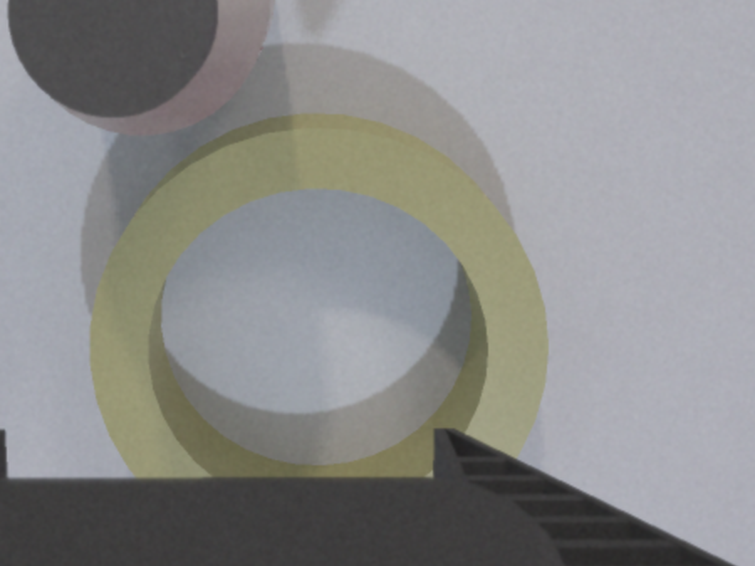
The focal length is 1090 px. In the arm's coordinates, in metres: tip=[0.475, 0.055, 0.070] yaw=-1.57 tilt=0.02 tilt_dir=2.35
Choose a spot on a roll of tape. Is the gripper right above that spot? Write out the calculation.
Roll of tape: at (292, 162)
Where the gripper would land: (247, 287)
Offset right in the image ≈ 0.011 m
Offset up in the image ≈ 0.036 m
Image right, in the arm's axes = (cos(yaw), sin(yaw)) = (cos(-1.57), sin(-1.57)) = (0.001, -1.000)
Image up, in the arm's axes = (-sin(yaw), cos(yaw)) = (1.000, 0.001)
Move = offset right * image right + offset up * image up = 0.011 * (0.001, -1.000) + 0.036 * (1.000, 0.001) = (0.036, -0.011) m
New position = tip + move = (0.475, 0.055) + (0.036, -0.011) = (0.511, 0.044) m
Distance to move = sqrt(0.036^2 + (-0.011)^2) = 0.038 m
Lined up (within 0.02 m)? 0.038 >= 0.02, so no
